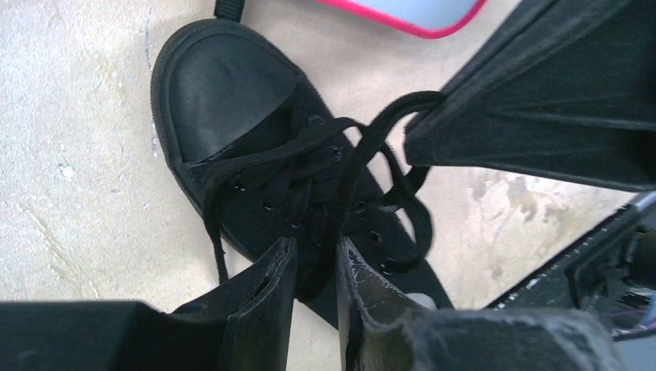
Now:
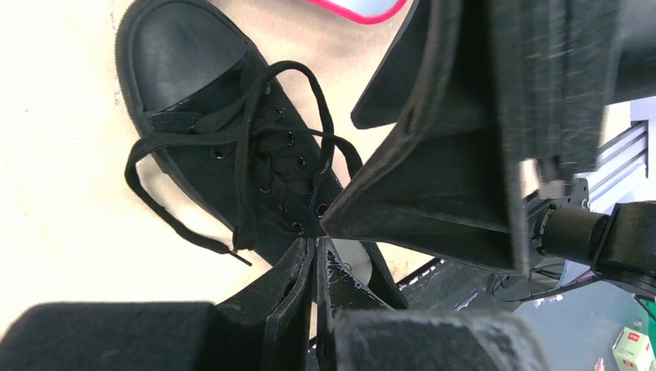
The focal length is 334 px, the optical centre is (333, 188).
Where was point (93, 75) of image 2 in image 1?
[128, 119]
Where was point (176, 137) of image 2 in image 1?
[220, 189]
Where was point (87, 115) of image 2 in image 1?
[124, 164]
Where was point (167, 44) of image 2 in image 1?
[208, 84]
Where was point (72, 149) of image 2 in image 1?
[109, 202]
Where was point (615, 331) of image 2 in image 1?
out of view
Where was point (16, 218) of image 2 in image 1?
[54, 280]
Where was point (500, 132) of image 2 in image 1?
moved
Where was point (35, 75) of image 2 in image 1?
[69, 125]
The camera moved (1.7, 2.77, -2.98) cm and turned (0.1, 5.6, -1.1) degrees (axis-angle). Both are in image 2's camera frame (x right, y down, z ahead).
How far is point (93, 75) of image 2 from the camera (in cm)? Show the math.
Match in image 1: (128, 119)
Lens distortion: small
Without the rotation = (128, 119) rotated by (-0.1, -5.6, 1.1) degrees = (82, 110)
Parallax in y = 110 - 75 = 35 px
Pixels from centre = 110 - 188 = -78 px
Depth = (focal length * move down - pixels from centre * move ahead) / parallax = (334 * 2.77 - (-78) * (-2.98)) / 35 = (925.18 - 232.44) / 35 = 692.74 / 35 = 19.8 cm
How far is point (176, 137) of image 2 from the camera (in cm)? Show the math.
Match in image 1: (220, 189)
Lens distortion: small
Without the rotation = (220, 189) rotated by (-0.1, -5.6, 1.1) degrees = (182, 187)
Parallax in y = 187 - 137 = 50 px
Pixels from centre = 187 - 188 = -1 px
Depth = (focal length * move down - pixels from centre * move ahead) / parallax = (334 * 2.77 - (-1) * (-2.98)) / 50 = (925.18 - 2.98) / 50 = 922.2 / 50 = 18.4 cm
